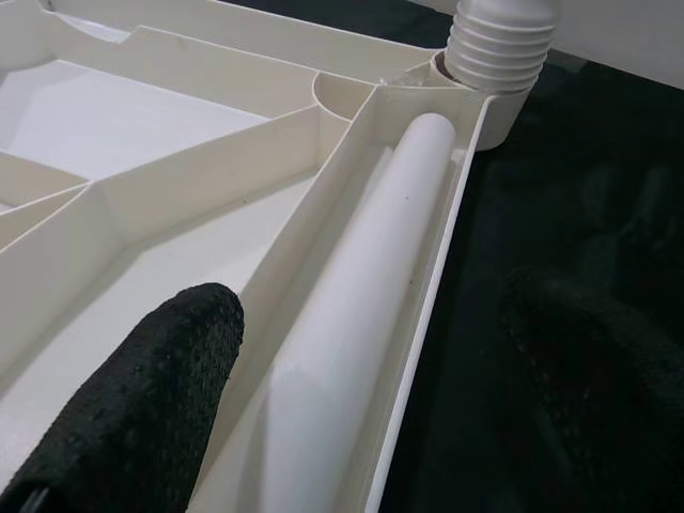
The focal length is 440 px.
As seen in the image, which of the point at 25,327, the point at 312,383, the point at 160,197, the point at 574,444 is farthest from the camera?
the point at 160,197

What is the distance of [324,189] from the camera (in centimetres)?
17.8

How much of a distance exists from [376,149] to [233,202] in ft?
0.270

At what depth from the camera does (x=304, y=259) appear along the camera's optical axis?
0.176m

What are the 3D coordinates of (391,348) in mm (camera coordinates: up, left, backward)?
(-28, -15, -133)

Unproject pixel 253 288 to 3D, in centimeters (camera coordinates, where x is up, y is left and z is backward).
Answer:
(-0.9, 2.8, -13.6)

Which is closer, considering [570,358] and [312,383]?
[570,358]

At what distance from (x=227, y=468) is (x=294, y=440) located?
0.016 m

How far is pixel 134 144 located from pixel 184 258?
0.086 metres

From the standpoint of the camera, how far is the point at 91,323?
0.149 m

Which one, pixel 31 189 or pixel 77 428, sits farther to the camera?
pixel 31 189

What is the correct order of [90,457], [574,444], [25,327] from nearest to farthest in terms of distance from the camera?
[90,457], [574,444], [25,327]

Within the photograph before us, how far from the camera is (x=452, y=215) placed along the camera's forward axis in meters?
0.153

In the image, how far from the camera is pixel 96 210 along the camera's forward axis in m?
0.158

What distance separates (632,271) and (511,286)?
0.457 ft

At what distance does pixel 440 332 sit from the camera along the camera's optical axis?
0.163m

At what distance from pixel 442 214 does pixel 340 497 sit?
111 millimetres

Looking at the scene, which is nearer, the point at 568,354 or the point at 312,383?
the point at 568,354

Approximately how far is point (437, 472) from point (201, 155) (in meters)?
0.143

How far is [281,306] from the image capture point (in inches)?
6.38

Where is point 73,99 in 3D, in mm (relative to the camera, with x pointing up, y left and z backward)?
(88, 148, -238)

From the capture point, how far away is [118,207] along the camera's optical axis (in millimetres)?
163

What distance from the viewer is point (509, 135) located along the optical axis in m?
0.257
